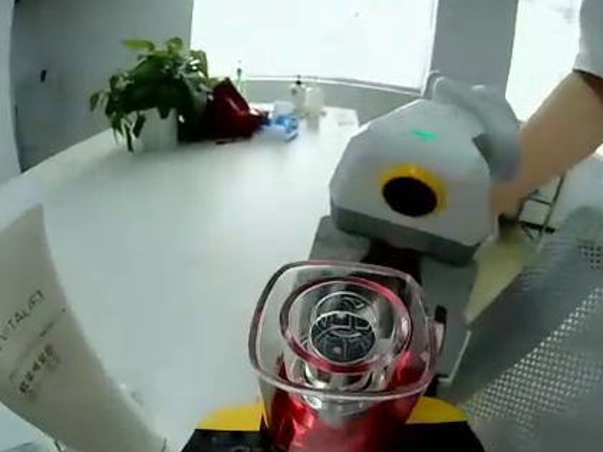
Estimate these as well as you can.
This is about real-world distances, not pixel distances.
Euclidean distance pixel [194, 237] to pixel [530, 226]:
2.701m
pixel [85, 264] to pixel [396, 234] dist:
0.398m
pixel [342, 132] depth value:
1.043m
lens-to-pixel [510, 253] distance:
1.783m
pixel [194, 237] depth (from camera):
0.404m
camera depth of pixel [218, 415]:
0.085m
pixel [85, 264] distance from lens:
0.338m
